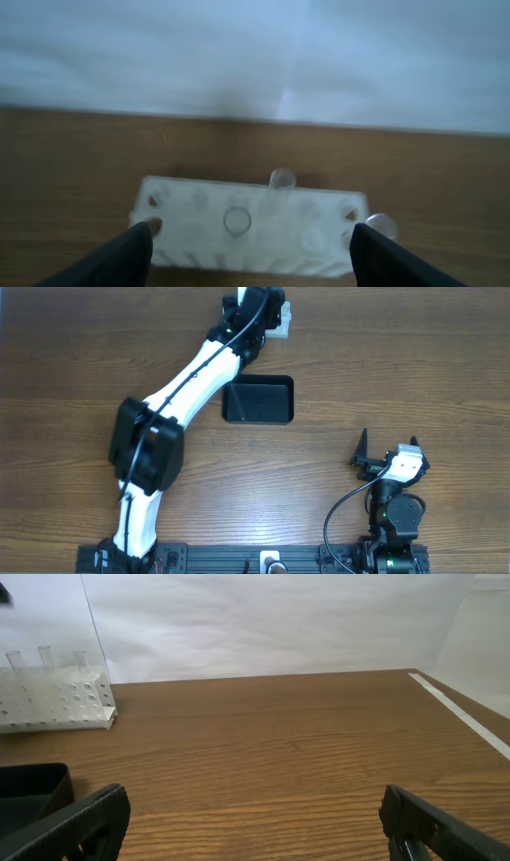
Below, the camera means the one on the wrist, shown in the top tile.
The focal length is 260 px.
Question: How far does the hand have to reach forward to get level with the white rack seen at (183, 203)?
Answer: 8.6 cm.

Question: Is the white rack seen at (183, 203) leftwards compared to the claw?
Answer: Yes.

